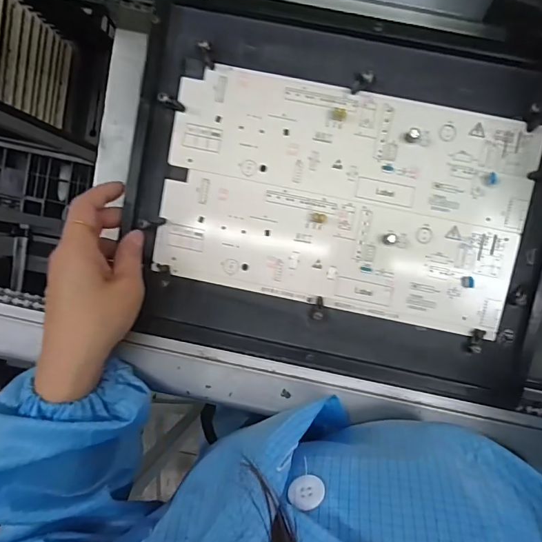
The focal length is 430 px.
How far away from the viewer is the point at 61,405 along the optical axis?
31.0 centimetres

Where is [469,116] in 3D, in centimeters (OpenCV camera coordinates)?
(15.8, -12.1, 33.6)

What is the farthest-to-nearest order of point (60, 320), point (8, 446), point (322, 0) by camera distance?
1. point (322, 0)
2. point (60, 320)
3. point (8, 446)

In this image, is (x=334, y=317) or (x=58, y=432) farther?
(x=334, y=317)

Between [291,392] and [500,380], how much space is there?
0.17m

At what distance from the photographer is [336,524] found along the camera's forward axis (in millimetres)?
208

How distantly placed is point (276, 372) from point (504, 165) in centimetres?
25.1

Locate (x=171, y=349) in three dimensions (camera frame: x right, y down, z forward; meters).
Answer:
(-0.083, 0.068, 0.370)

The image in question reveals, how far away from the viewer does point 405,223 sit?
34.6 centimetres

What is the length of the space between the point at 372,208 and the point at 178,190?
0.16 metres

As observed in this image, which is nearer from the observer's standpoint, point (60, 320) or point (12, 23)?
point (60, 320)

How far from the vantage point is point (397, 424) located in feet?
0.93

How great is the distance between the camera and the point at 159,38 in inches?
14.41

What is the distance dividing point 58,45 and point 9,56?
0.14 m

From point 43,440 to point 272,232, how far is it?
22.2cm

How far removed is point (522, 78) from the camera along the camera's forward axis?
1.104ft

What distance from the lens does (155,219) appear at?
37.6cm

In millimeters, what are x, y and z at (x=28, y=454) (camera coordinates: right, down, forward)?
(-158, 122, 291)

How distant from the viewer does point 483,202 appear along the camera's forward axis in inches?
13.19

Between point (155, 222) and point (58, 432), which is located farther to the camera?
point (155, 222)

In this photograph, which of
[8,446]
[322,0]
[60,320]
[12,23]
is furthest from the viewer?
[12,23]

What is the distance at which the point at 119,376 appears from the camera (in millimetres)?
349

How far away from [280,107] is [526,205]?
21.3cm
